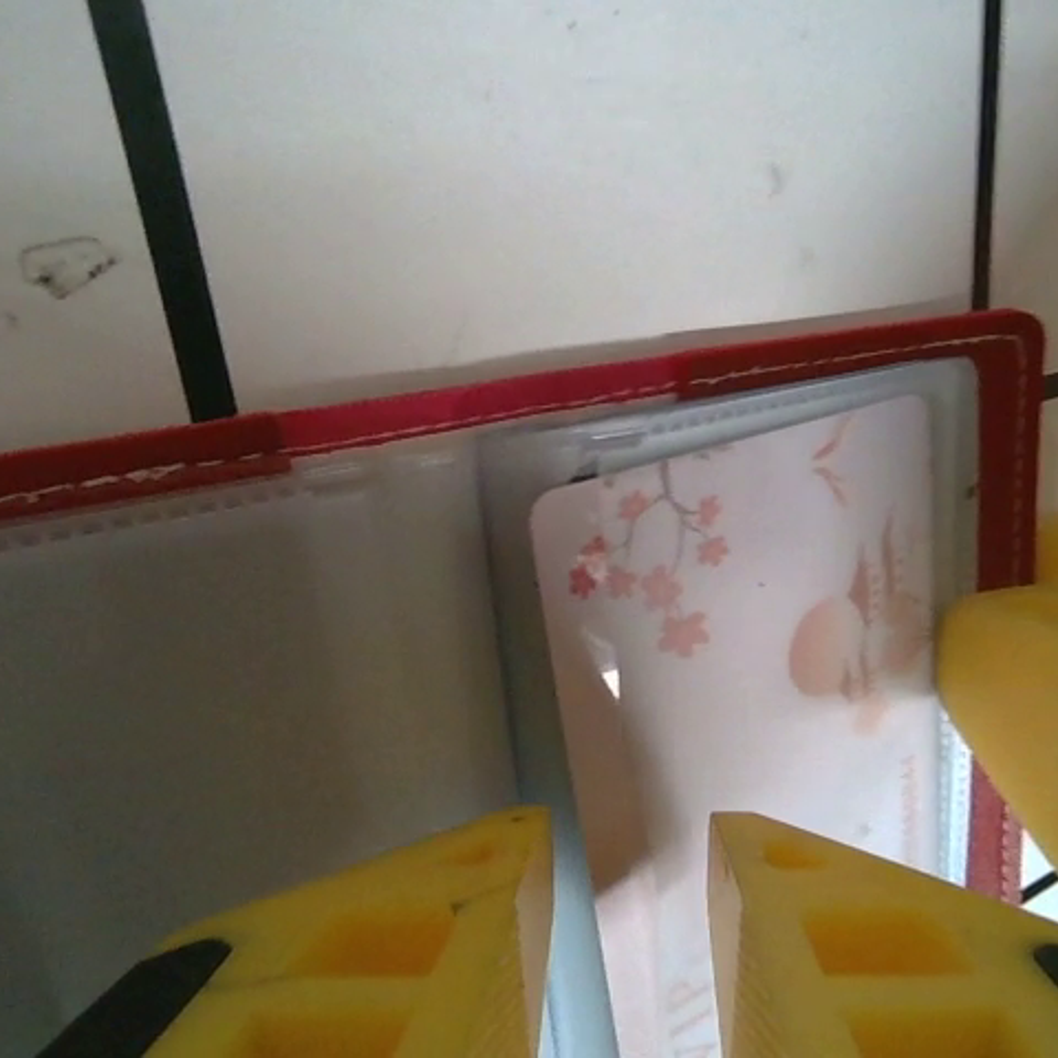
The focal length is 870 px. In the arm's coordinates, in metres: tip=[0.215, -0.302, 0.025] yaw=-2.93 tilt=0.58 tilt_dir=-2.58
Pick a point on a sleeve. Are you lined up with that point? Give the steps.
Sleeve: at (556, 728)
Where the gripper would land: (608, 829)
Offset right in the picture ≈ -0.005 m
Offset up in the picture ≈ 0.014 m
Picture right, in the arm's axes = (cos(yaw), sin(yaw)) = (cos(-2.93), sin(-2.93)) = (-0.978, -0.210)
Picture up, in the arm's axes = (-sin(yaw), cos(yaw)) = (0.210, -0.978)
Move = offset right × picture right + offset up × picture up = -0.005 × (-0.978, -0.210) + 0.014 × (0.210, -0.978) = (0.008, -0.013) m
Target = tip + move = (0.215, -0.302) + (0.008, -0.013) = (0.223, -0.315) m
Length of the move = √(0.008² + (-0.013)²) = 0.015 m
Lined up (within 0.02 m)? 0.015 < 0.02, so yes
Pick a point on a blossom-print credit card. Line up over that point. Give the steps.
Blossom-print credit card: at (754, 596)
Where the gripper would land: (608, 829)
Offset right in the picture ≈ 0.021 m
Offset up in the picture ≈ 0.024 m
Picture right, in the arm's axes = (cos(yaw), sin(yaw)) = (cos(-2.93), sin(-2.93)) = (-0.978, -0.210)
Picture up, in the arm's axes = (-sin(yaw), cos(yaw)) = (0.210, -0.978)
Move = offset right × picture right + offset up × picture up = 0.021 × (-0.978, -0.210) + 0.024 × (0.210, -0.978) = (-0.015, -0.028) m
Target = tip + move = (0.215, -0.302) + (-0.015, -0.028) = (0.200, -0.330) m
Length of the move = √((-0.015)² + (-0.028)²) = 0.032 m
Lined up to begin with (within 0.02 m)? 0.032 ≥ 0.02, so no
